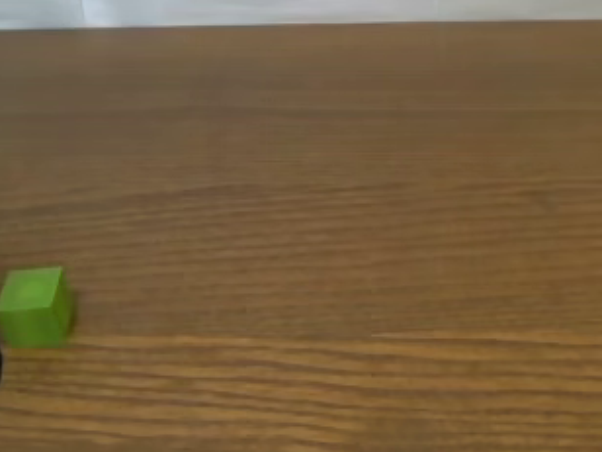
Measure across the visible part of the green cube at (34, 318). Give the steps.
Real size ≈ 3.7 cm
Opposite edges: (34, 269), (34, 347)
Size in the image = 347 - 269 = 78 px
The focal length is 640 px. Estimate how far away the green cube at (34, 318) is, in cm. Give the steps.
Depth = focal length × real size / size in the image = 640 × 3.7 / 78 = 30.4 cm
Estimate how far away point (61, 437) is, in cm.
27.0
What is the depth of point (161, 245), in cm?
37.1
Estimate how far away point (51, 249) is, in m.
0.371
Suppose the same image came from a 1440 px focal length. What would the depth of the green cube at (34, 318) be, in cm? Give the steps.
Depth = focal length × real size / size in the image = 1440 × 3.7 / 78 = 68.3 cm
